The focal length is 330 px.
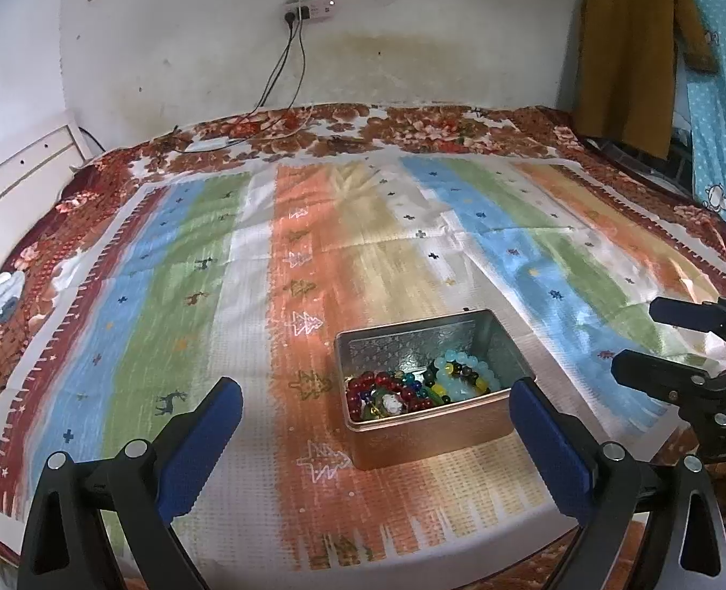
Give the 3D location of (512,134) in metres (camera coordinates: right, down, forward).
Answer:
(0.529, -0.572, 0.997)

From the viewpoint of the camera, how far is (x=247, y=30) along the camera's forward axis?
79.2 centimetres

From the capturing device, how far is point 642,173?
2.705 ft

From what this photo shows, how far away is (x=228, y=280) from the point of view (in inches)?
16.78

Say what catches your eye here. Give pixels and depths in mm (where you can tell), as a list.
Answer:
- open metal tin (425, 438): 218 mm
- floral blanket (422, 128): 976 mm
- power strip (309, 11): 761 mm
- striped cloth (315, 237): 512 mm
- beaded bracelets (418, 387)

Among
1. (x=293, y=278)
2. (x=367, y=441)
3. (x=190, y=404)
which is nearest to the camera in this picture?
(x=367, y=441)

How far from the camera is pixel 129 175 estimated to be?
0.779 meters

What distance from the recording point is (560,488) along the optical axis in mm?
65

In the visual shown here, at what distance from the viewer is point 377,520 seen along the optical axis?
0.652 ft

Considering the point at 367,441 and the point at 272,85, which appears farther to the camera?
the point at 272,85

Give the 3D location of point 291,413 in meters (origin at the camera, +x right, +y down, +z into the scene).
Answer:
(-0.063, 0.104, 0.274)

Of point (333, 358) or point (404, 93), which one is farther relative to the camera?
point (404, 93)

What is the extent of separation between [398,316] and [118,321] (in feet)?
1.227

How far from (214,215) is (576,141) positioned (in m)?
1.251

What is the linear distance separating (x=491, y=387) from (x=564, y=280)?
26.0 centimetres

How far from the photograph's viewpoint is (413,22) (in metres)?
0.871

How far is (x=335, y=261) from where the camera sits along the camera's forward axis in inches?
18.12

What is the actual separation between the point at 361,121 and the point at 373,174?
15.69 inches
